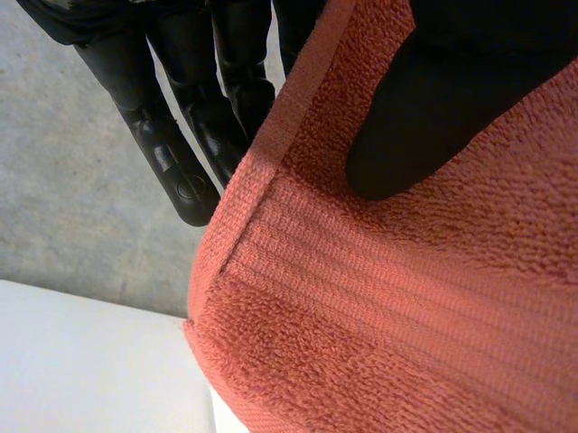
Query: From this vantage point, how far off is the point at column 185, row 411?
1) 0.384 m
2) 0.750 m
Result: 1
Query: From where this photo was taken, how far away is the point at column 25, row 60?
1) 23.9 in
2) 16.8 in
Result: 2
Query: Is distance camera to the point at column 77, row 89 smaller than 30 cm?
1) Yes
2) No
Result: 2
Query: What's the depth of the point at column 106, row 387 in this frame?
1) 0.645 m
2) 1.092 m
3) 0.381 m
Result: 3
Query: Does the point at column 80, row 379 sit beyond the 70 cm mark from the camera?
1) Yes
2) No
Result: 2
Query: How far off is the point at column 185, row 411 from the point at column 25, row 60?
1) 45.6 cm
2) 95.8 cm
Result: 1
